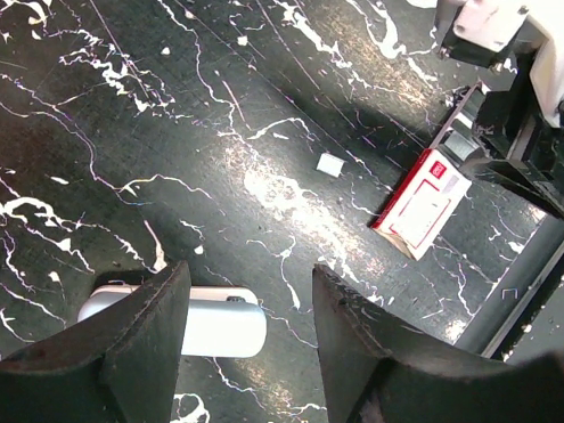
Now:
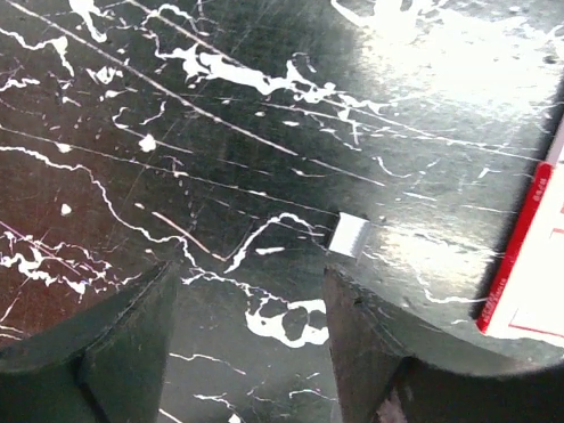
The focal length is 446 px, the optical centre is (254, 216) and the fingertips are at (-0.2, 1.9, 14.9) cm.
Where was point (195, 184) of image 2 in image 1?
[257, 77]
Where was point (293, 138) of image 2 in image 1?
[321, 79]
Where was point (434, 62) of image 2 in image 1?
[398, 78]
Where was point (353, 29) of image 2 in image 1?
[371, 43]
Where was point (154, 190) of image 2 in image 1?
[231, 68]
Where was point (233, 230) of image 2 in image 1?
[265, 115]
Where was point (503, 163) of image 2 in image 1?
[409, 142]
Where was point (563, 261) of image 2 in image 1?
[423, 199]
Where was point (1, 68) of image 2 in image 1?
out of view
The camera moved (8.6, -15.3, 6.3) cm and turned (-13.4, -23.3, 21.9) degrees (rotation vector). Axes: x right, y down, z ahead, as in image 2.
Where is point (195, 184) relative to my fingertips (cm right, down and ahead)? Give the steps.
In image 1: (257, 77)
Lens distortion: small
Without the rotation = (257, 77) rotated by (13.4, 23.3, -21.9) degrees = (369, -89)
Shift in y = -89 - 184 = -273 px
Pixels from centre = -89 - 216 = -305 px
Depth = (focal length * move down - pixels from centre * move ahead) / shift = (446 * (-15.3) - (-305) * 6.3) / (-273) = (-6823.8 - (-1921.5)) / (-273) = -4902.3 / (-273) = 18.0 cm
Right of the camera = (x - centre x) * depth / focal length = (195 - 254) * 18.0 / 446 = -2.4 cm
Down from the camera = (y - centre y) * depth / focal length = (184 - 216) * 18.0 / 446 = -1.3 cm
From the fingertips = (right, down, depth) - fingertips = (-2.4, -1.3, 18.0) - (-0.2, 1.9, 14.9) = (-2.2, -3.2, 3.1) cm
If I closed now, would that point be between the fingertips? no
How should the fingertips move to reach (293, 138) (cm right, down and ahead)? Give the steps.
In image 1: (321, 79)
Lens distortion: small
Without the rotation = (321, 79) rotated by (13.4, 23.3, -21.9) degrees = (448, -136)
Shift in y = -136 - 138 = -274 px
Pixels from centre = -136 - 216 = -352 px
Depth = (focal length * move down - pixels from centre * move ahead) / shift = (446 * (-15.3) - (-352) * 6.3) / (-274) = (-6823.8 - (-2217.6)) / (-274) = -4606.2 / (-274) = 16.8 cm
Right of the camera = (x - centre x) * depth / focal length = (293 - 254) * 16.8 / 446 = 1.5 cm
Down from the camera = (y - centre y) * depth / focal length = (138 - 216) * 16.8 / 446 = -2.9 cm
From the fingertips = (right, down, depth) - fingertips = (1.5, -2.9, 16.8) - (-0.2, 1.9, 14.9) = (1.7, -4.8, 1.9) cm
If I closed now, would that point be between the fingertips? no
